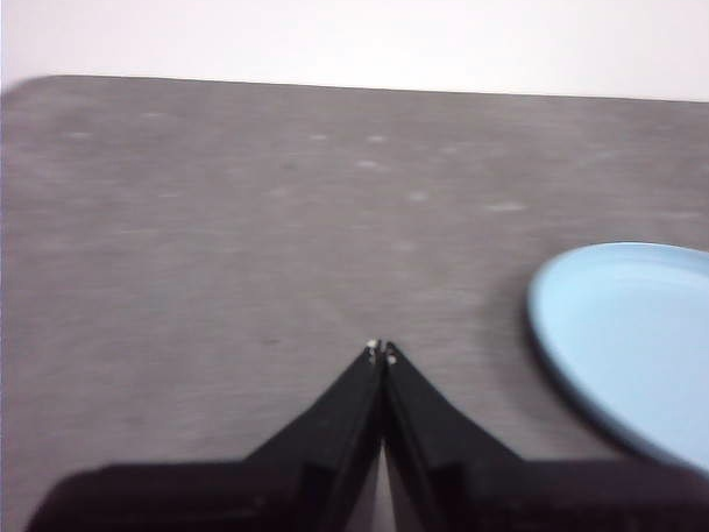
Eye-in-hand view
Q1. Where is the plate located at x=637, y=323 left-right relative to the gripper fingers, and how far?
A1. 16.3 cm right

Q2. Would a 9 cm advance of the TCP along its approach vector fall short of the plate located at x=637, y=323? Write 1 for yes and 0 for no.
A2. 1

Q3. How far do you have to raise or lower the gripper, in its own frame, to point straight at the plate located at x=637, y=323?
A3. 8.9 cm down

